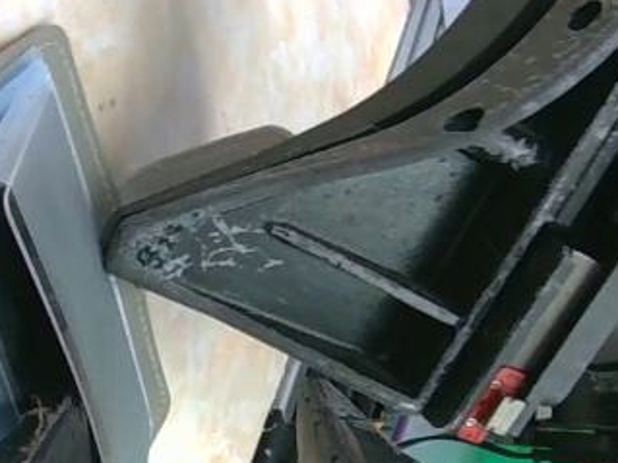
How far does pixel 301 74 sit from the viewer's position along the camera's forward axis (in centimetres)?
33.4

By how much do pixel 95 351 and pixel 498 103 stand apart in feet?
0.323

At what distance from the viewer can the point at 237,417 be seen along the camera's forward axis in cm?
27.0

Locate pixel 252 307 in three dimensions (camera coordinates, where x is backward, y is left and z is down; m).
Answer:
(-0.189, 0.013, 0.017)

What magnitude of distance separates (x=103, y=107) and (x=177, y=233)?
0.040m

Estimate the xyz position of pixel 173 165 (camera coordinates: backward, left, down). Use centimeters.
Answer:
(-19.6, 3.2, -1.5)

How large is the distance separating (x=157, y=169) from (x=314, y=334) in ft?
0.178

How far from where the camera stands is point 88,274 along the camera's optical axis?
0.169m

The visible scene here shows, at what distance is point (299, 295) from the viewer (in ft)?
0.629

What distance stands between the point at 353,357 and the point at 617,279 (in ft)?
0.195

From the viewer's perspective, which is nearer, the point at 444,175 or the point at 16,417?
the point at 16,417

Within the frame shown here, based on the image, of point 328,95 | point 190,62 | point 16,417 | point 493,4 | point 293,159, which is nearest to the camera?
point 16,417

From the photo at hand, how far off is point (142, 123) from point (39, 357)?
3.15 inches

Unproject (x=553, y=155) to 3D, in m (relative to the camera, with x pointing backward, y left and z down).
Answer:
(-0.190, -0.051, -0.016)

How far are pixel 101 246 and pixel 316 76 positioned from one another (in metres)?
0.192

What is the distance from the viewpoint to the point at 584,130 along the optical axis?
186 mm

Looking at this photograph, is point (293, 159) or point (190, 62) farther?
point (190, 62)

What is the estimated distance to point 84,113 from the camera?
182 millimetres

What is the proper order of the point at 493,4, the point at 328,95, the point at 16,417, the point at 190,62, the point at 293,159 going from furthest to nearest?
the point at 328,95
the point at 190,62
the point at 493,4
the point at 293,159
the point at 16,417

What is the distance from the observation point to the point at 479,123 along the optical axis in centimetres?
18.6

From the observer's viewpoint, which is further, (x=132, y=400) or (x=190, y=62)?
(x=190, y=62)

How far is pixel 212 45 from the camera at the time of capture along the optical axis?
0.832ft

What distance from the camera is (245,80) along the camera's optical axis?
27.8 cm
